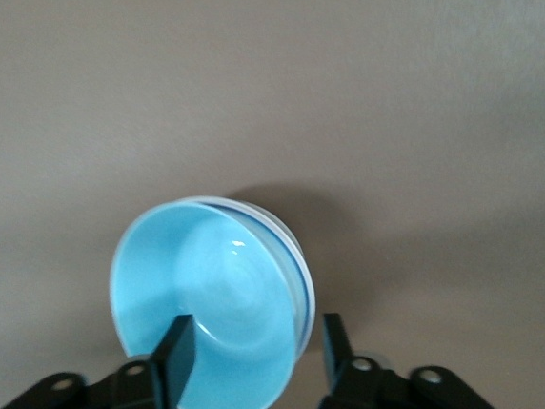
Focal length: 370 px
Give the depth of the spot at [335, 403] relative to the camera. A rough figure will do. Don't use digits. nine centimetres
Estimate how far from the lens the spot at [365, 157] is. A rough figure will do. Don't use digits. twenty-two centimetres
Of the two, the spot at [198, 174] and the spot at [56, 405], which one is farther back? the spot at [198, 174]
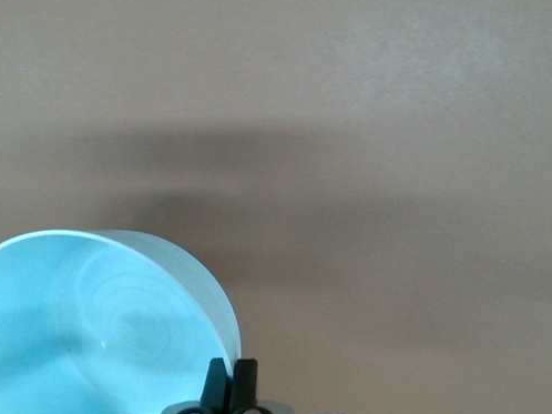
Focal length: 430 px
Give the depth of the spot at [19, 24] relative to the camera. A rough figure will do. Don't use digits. thirty-one centimetres
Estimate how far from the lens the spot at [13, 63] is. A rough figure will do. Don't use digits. thirty-two centimetres
